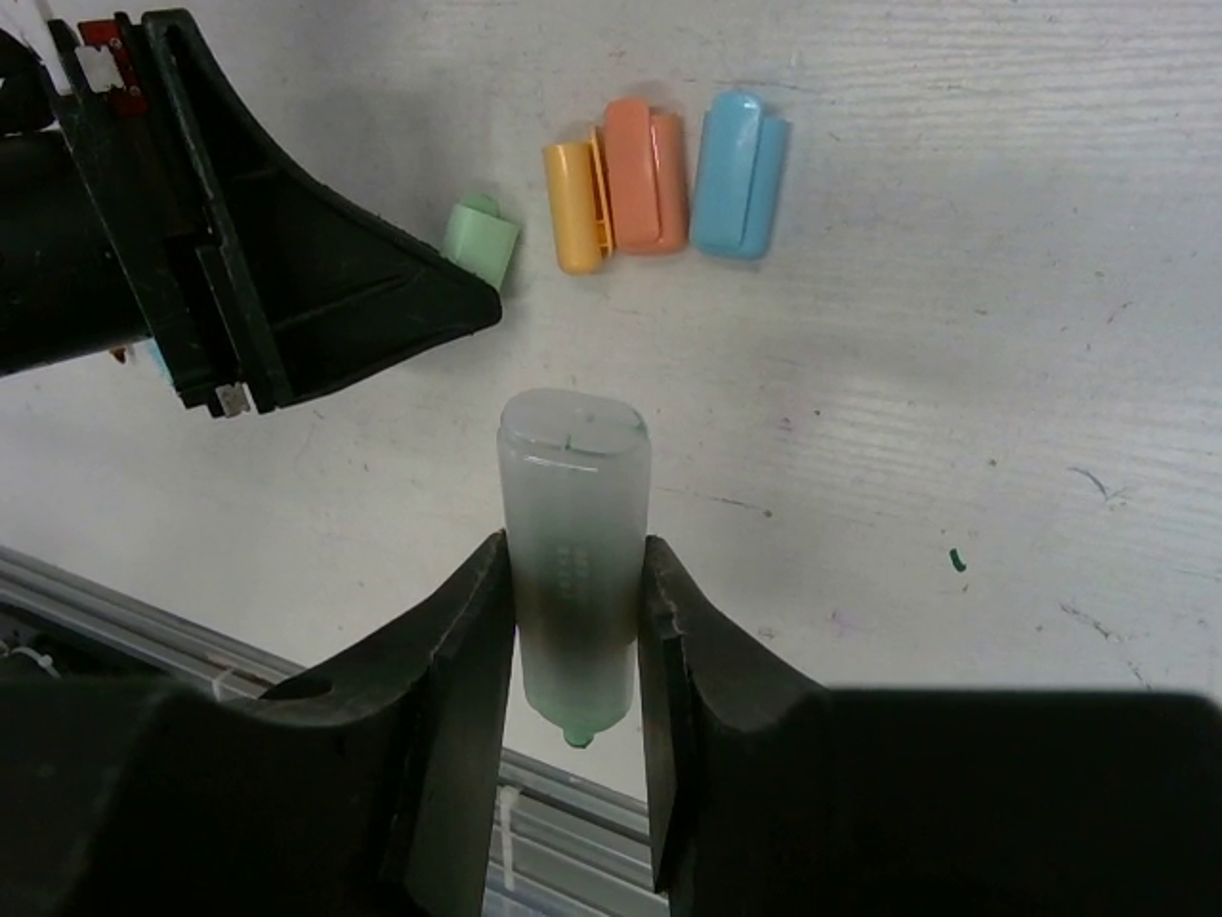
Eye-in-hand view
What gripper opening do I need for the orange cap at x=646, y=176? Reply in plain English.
I'd estimate 0.02 meters.
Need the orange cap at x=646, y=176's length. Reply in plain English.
0.04 meters, roughly.
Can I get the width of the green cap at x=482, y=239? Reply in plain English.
That'd be about 0.02 meters.
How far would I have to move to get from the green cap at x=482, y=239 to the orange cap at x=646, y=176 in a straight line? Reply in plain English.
About 0.06 meters, straight-line.
